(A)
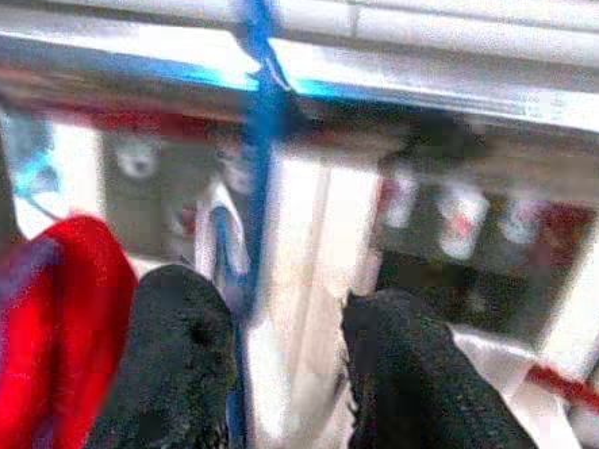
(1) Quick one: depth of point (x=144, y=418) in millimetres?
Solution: It's roughly 59 millimetres from the lens.
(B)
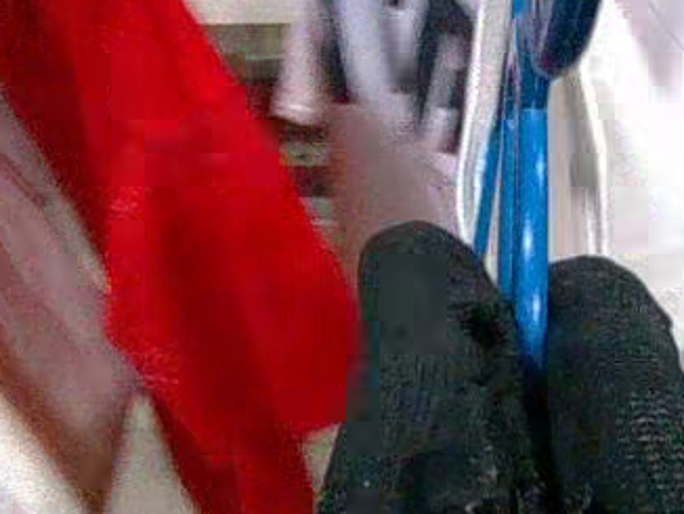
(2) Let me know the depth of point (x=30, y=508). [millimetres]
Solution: Roughly 472 millimetres from the viewpoint.
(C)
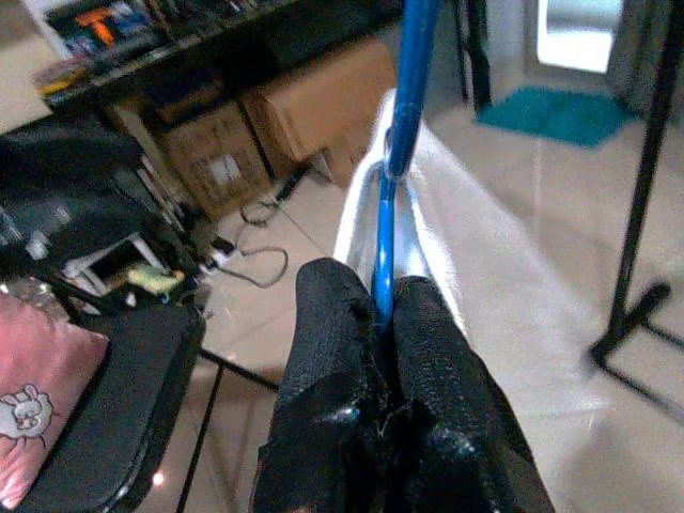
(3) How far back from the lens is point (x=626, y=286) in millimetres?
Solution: About 765 millimetres.
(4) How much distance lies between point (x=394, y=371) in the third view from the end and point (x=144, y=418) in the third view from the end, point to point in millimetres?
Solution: Estimated: 35 millimetres.
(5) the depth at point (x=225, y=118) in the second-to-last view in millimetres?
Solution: Around 376 millimetres.
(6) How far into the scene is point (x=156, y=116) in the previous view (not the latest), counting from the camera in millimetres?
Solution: 376 millimetres or so.
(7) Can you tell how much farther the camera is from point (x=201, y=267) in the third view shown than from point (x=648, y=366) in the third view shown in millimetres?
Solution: 673 millimetres behind.
